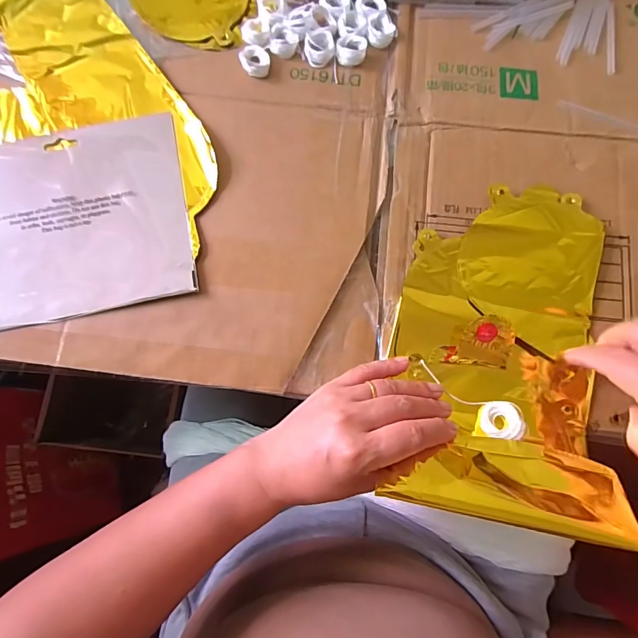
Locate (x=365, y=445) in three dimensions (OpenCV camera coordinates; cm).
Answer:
(2.8, 7.6, 25.0)

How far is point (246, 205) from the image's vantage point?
350 millimetres

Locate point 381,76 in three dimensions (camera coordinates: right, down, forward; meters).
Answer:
(0.056, -0.219, 0.385)

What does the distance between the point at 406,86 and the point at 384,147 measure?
6.6 centimetres

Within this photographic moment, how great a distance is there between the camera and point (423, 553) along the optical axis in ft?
1.168

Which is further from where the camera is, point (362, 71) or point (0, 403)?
point (0, 403)

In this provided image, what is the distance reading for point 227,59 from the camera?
39.0cm

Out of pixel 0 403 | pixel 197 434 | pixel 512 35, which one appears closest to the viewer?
pixel 512 35

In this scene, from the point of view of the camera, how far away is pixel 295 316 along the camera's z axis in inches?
12.95

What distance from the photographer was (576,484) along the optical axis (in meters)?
0.256

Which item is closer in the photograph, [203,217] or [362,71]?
[203,217]

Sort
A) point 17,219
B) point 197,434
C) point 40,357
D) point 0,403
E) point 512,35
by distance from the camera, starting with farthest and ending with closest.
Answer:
1. point 0,403
2. point 197,434
3. point 512,35
4. point 17,219
5. point 40,357

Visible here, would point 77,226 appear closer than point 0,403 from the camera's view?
Yes

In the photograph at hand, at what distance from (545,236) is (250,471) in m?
0.287

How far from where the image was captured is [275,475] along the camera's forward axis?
0.275 m

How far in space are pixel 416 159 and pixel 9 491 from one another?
2.652 ft

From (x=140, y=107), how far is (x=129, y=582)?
37.4cm

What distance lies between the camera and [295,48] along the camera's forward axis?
1.281ft

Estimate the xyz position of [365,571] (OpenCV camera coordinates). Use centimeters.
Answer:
(3.7, 20.2, 32.7)

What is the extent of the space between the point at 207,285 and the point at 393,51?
27.7 cm

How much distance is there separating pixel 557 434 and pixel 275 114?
34.5cm

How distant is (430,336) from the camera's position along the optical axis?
326 millimetres

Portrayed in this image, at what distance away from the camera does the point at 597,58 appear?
38.6 cm
